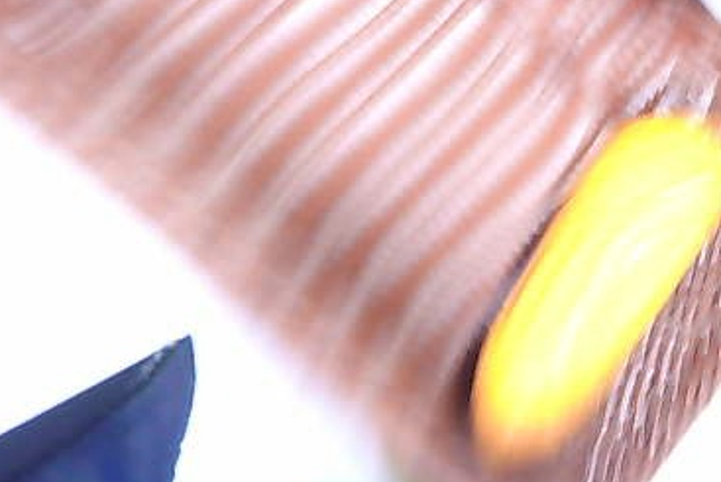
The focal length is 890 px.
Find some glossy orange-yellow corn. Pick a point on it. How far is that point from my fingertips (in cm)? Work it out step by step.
Where the fingertips would meet: pixel (495, 362), depth ≈ 13.3 cm
Glossy orange-yellow corn: pixel (610, 280), depth ≈ 30.6 cm
Ahead = object depth - fingertip depth = 30.6 - 13.3 = 17.3 cm
Right of the fingertips ≈ 3.9 cm
Down from the fingertips ≈ 0.7 cm
Total distance = sqrt(ahead^2 + right^2 + down^2) = sqrt(17.3^2 + 3.9^2 + 0.7^2) = 17.7 cm
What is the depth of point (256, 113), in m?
0.330
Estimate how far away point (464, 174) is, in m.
0.342
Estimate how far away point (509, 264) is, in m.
0.333
